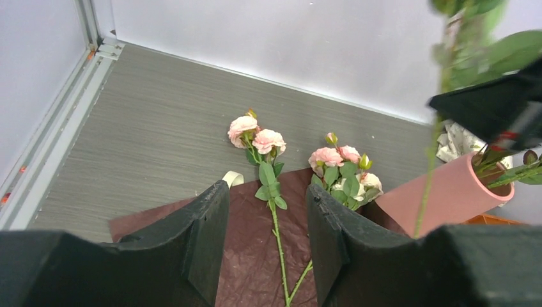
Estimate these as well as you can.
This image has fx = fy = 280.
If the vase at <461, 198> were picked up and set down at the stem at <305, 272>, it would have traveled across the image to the left.
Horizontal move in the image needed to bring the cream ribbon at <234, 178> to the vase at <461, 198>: right.
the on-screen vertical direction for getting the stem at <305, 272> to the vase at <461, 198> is up
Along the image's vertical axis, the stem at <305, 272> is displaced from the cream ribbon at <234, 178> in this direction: down.
